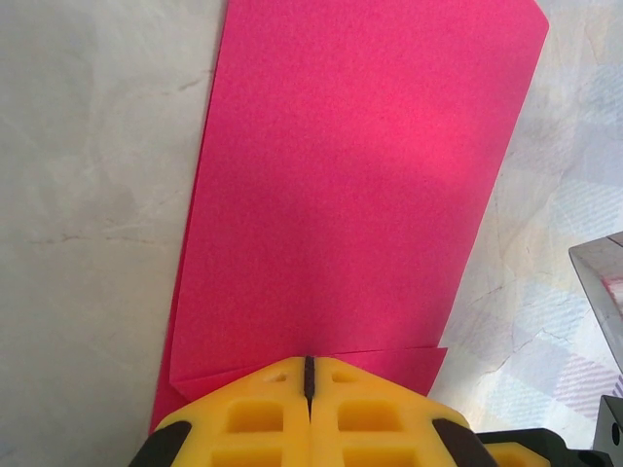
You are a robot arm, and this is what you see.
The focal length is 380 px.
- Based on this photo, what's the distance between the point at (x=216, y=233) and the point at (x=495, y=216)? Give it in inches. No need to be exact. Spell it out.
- four inches
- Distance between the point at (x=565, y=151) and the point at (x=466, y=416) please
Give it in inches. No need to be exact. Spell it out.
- five inches
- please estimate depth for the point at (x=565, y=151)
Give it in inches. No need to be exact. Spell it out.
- six inches
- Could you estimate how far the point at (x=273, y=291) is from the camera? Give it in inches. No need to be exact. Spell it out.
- three inches
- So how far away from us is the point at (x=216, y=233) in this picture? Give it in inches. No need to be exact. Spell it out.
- three inches
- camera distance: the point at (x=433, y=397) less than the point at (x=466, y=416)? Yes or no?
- yes
